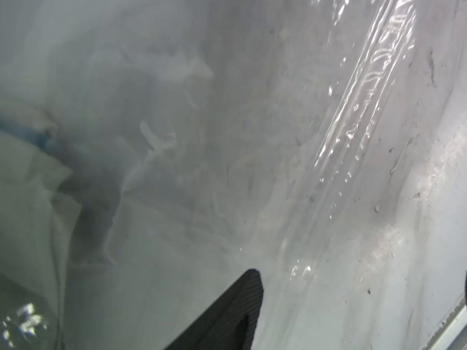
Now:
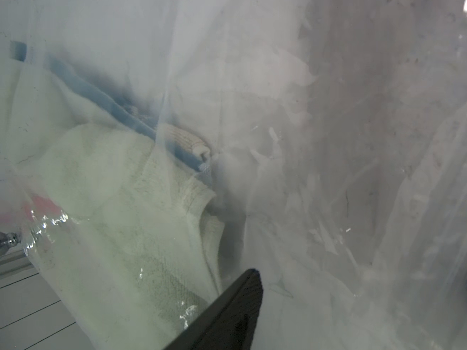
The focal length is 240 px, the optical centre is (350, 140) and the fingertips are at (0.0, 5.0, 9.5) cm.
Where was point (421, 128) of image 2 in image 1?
[294, 121]
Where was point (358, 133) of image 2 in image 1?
[245, 124]
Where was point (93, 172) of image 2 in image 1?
out of view
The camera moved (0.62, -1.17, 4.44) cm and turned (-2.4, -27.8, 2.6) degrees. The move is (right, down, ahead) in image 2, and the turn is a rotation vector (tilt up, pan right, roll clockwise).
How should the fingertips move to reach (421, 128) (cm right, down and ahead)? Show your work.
In image 1: (294, 121)
Lens distortion: small, but non-square pixels can throw off triangulation
Depth ≈ 9.1 cm
Right of the camera = (x - centre x) × depth / focal length = (421 - 350) × 9.1 / 240 = 2.7 cm
Down from the camera = (y - centre y) × depth / focal length = (128 - 140) × 9.1 / 240 = -0.5 cm
From the fingertips = (right, down, depth) - fingertips = (2.7, -0.5, 9.1) - (0.0, 5.0, 9.5) = (2.7, -5.5, -0.4) cm
Would closing now pinch that exact spot? no
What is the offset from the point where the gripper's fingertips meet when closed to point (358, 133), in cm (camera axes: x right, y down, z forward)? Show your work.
In image 1: (245, 124)
Lens distortion: small
With the camera's turn undone = (245, 124) rotated by (2.4, 27.8, -2.6) degrees = (367, 117)
Disparity in y = 117 - 133 = -16 px
Pixels from centre = 117 - 140 = -23 px
Depth = (focal length × move down - pixels from centre × move ahead) / disparity = (240 × (-1.17) - (-23) × 4.44) / (-16) = (-280.8 - (-102.12)) / (-16) = -178.68 / (-16) = 11.2 cm
Right of the camera = (x - centre x) × depth / focal length = (358 - 350) × 11.2 / 240 = 0.4 cm
Down from the camera = (y - centre y) × depth / focal length = (133 - 140) × 11.2 / 240 = -0.3 cm
From the fingertips = (right, down, depth) - fingertips = (0.4, -0.3, 11.2) - (0.0, 5.0, 9.5) = (0.4, -5.3, 1.7) cm
Would closing now pinch that exact spot? no
